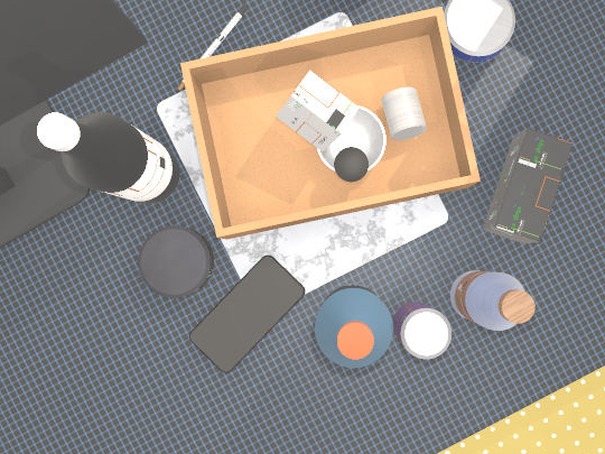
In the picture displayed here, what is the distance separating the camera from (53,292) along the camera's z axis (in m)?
0.94

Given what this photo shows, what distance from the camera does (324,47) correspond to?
890 mm

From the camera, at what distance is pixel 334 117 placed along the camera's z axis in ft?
2.70

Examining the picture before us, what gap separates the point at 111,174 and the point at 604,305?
588 millimetres

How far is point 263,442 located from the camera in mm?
919

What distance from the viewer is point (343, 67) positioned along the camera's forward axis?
92.9 cm

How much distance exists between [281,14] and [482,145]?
0.960ft

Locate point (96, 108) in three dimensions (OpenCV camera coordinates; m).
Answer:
(-0.251, -0.145, 0.949)

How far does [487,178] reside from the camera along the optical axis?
0.92 metres

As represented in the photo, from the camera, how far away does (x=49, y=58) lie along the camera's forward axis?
73.0 cm

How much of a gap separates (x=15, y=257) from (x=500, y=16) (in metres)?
0.65

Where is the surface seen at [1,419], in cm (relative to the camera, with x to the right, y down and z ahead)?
(-36.5, 23.4, 93.8)

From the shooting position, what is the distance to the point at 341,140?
92.1 cm

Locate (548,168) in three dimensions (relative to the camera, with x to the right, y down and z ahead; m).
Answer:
(0.272, -0.065, 0.837)

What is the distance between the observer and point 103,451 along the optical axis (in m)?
0.93

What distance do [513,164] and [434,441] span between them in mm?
342
